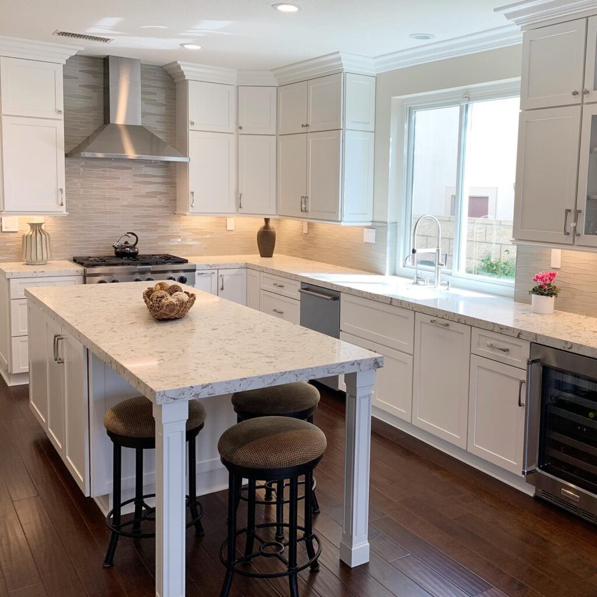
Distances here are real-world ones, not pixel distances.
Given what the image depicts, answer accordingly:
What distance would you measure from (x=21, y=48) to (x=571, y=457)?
468 cm

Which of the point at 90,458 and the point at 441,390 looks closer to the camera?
the point at 90,458

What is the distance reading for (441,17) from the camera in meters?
3.90

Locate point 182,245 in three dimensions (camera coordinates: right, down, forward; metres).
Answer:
(-1.10, -0.51, 6.32)

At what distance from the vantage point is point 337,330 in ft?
16.0

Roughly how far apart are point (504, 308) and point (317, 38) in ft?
7.41

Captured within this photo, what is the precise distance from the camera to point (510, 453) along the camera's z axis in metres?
3.51

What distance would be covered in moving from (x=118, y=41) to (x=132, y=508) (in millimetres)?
3420

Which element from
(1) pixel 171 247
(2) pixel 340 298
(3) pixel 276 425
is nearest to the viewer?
(3) pixel 276 425

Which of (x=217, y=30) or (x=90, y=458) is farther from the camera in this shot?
(x=217, y=30)

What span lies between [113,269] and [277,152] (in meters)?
1.85

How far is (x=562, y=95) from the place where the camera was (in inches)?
134

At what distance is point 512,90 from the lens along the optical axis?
4289mm

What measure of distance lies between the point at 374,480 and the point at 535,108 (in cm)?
219

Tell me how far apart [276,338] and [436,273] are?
2.13 meters

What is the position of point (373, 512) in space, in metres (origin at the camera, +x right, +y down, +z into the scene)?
(0.37, 1.05, 3.25)

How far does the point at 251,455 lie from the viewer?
2.37m

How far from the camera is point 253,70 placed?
5.87 meters

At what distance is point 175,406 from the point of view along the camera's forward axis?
2.15 m

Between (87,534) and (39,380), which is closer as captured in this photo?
(87,534)

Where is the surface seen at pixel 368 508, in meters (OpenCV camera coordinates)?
(0.29, 0.89, 2.80)

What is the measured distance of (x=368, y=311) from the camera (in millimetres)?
4531

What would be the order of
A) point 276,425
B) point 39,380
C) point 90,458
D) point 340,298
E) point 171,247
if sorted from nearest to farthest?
point 276,425 → point 90,458 → point 39,380 → point 340,298 → point 171,247
